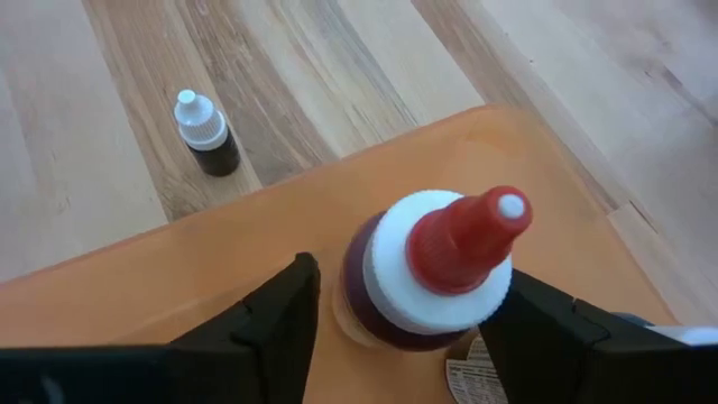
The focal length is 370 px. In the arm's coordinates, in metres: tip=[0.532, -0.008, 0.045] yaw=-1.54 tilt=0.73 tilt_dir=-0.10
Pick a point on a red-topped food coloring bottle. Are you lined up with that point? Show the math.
Red-topped food coloring bottle: pixel (432, 269)
Where the gripper would land if lowered straight down: (396, 266)
Error right in the picture: about -0.004 m
Error up in the picture: about -0.010 m
Picture right, in the arm's axes = (cos(yaw), sin(yaw)) = (cos(-1.54), sin(-1.54)) = (0.031, -1.000)
Picture up, in the arm's axes = (-sin(yaw), cos(yaw)) = (1.000, 0.031)
Move = error right * picture right + error up * picture up = -0.004 * (0.031, -1.000) + (-0.010) * (1.000, 0.031) = (-0.010, 0.004) m
Target = tip + move = (0.532, -0.008) + (-0.010, 0.004) = (0.522, -0.004) m
Length of the move = sqrt((-0.010)^2 + 0.004^2) = 0.011 m
Lined up (within 0.02 m)? 0.011 < 0.02, so yes
